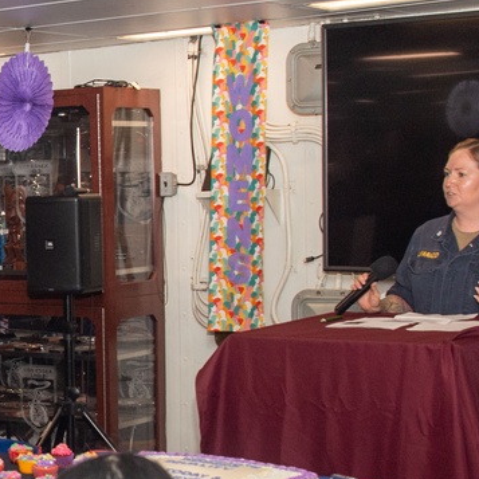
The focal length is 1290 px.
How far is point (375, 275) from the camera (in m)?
4.734
